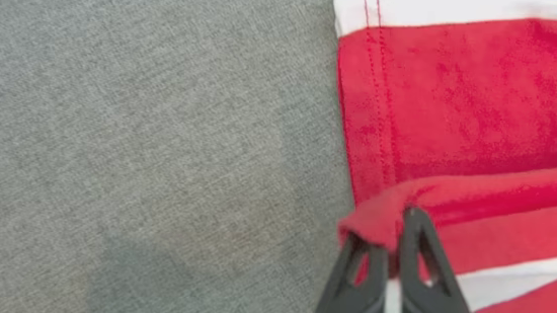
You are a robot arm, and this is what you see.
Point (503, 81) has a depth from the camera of 7.8 in.
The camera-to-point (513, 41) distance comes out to 7.8 in.
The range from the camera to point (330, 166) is 7.7 in.
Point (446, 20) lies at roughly 7.9 in from the camera.
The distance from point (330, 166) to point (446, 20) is 3.1 in.
